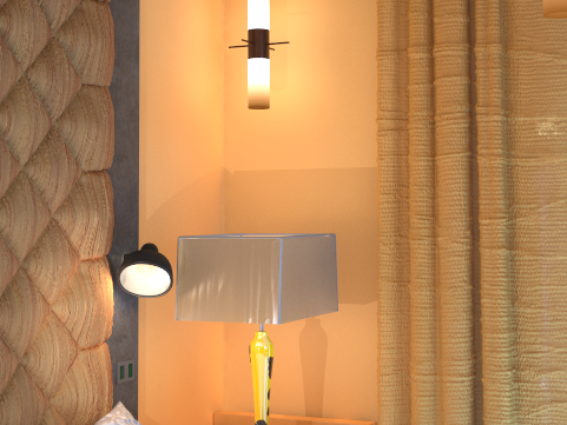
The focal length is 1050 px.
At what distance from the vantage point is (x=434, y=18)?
12.6ft

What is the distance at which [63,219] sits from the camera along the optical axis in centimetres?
342

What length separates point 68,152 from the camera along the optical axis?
342 cm

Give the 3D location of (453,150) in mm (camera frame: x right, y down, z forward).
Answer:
(622, -228, 3795)

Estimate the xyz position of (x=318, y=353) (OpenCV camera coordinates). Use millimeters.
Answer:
(146, 572, 4288)

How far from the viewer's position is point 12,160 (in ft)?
10.4

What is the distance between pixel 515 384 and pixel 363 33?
1.50 m

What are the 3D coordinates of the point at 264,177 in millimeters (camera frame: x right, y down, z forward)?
(-78, -150, 4399)

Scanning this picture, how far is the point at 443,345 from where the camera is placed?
3.82 m

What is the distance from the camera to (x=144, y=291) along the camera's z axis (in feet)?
12.2

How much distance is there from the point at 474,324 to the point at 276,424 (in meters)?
0.95

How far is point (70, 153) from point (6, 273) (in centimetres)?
48

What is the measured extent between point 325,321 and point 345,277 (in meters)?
0.20

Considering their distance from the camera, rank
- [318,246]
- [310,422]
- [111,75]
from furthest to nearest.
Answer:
1. [310,422]
2. [318,246]
3. [111,75]

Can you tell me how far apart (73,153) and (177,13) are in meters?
0.95

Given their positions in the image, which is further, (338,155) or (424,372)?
(338,155)

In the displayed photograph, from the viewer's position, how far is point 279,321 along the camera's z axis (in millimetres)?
3583

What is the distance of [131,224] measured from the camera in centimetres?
379

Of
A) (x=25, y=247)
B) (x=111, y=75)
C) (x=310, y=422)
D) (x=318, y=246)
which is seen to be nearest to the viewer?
(x=25, y=247)

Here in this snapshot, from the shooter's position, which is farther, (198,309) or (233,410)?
(233,410)

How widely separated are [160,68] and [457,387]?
1.65 metres

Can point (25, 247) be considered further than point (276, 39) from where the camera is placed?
No

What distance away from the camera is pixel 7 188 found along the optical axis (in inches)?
126
